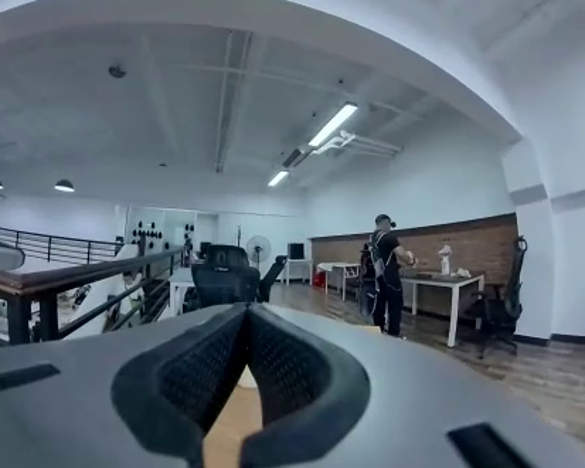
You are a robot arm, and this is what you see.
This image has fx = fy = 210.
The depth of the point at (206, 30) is 60.6 inches.
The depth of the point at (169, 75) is 83.2 inches.
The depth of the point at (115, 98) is 89.7 inches.
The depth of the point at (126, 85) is 82.2 inches.
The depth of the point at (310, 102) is 119.1 inches.
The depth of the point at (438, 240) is 120.5 inches.
